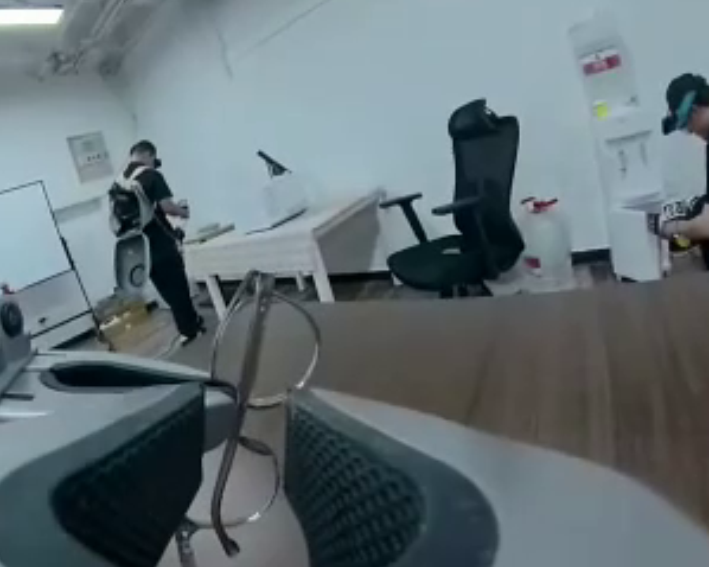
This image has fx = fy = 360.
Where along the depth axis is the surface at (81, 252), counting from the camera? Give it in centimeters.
312 centimeters
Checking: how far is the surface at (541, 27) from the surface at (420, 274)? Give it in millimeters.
1501 millimeters
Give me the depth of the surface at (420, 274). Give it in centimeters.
166 centimeters
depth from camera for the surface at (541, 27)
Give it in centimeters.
165 centimeters
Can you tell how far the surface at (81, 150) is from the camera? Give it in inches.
120 inches
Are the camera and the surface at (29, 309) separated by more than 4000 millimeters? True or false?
false
